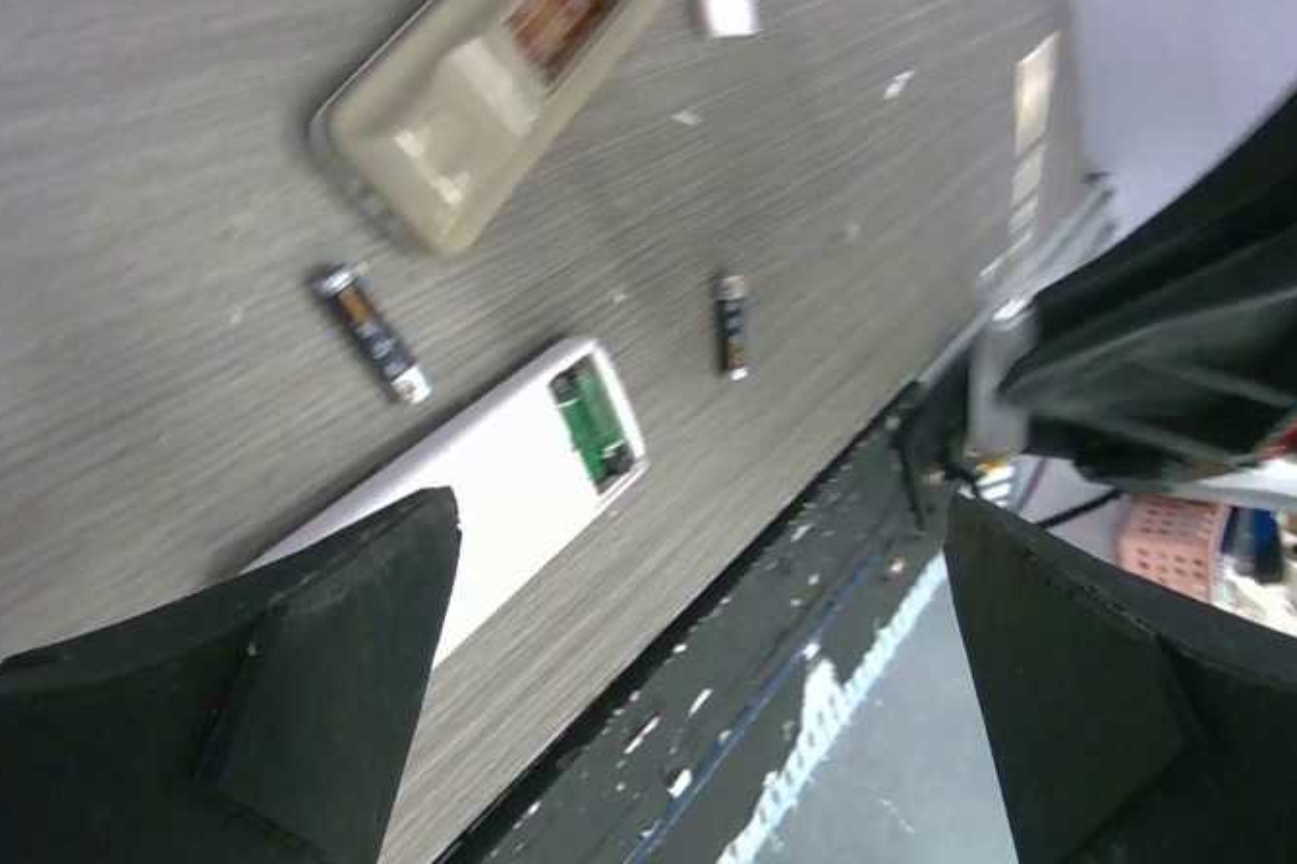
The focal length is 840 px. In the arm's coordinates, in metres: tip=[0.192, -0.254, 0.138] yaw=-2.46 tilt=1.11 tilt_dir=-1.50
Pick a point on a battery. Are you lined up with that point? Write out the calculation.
Battery: pixel (341, 288)
Spot straight below the gripper: (358, 454)
Error right in the picture ≈ -0.009 m
Error up in the picture ≈ 0.045 m
Picture right, in the arm's axes = (cos(yaw), sin(yaw)) = (cos(-2.46), sin(-2.46)) = (-0.777, -0.630)
Picture up, in the arm's axes = (-sin(yaw), cos(yaw)) = (0.630, -0.777)
Move = error right × picture right + error up × picture up = -0.009 × (-0.777, -0.630) + 0.045 × (0.630, -0.777) = (0.035, -0.029) m
Goal = tip + move = (0.192, -0.254) + (0.035, -0.029) = (0.227, -0.283) m
Distance to move = √(0.035² + (-0.029)²) = 0.045 m
Lined up (within 0.02 m)? 0.045 ≥ 0.02, so no
